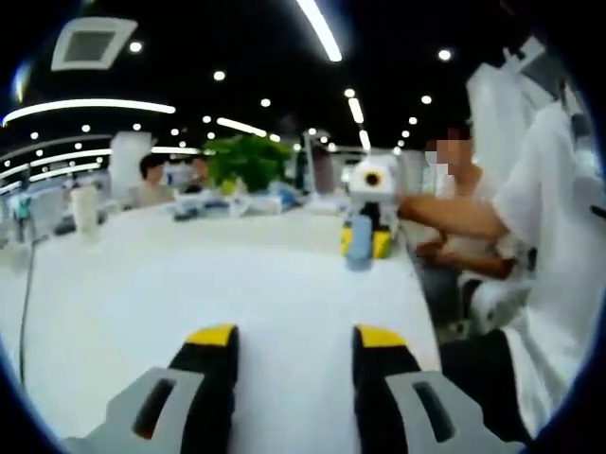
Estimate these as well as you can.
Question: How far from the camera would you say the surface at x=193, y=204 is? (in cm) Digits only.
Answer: 56.2

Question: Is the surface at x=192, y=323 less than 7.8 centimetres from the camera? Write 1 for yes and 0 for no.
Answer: 0

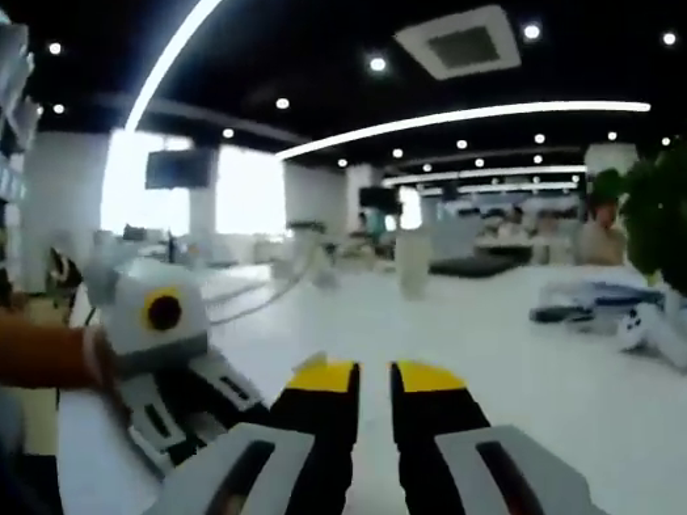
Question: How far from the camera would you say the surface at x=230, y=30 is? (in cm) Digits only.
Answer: 191.8

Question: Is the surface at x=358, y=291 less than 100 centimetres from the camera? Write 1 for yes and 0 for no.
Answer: 1

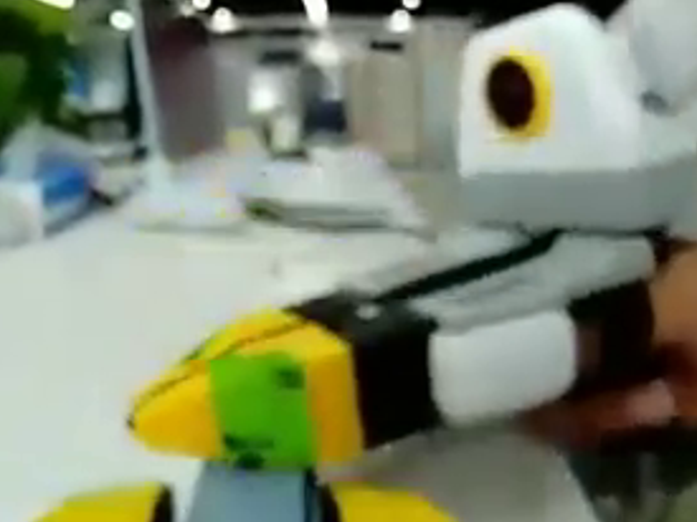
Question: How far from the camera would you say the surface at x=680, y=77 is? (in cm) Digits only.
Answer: 13.1

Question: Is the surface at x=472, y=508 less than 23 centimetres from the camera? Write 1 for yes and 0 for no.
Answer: 1

